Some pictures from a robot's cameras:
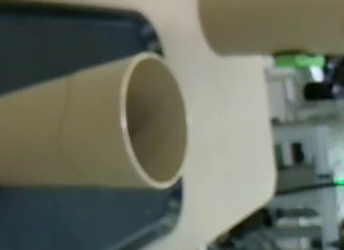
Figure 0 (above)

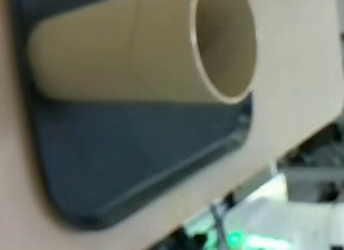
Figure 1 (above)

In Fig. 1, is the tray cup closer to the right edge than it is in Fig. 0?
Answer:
yes
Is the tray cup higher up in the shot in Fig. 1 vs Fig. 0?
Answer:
yes
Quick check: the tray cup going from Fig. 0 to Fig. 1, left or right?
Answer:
right
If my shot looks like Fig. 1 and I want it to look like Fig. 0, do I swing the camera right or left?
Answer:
right
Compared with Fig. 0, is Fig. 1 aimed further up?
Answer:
no
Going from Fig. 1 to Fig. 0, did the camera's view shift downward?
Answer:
no
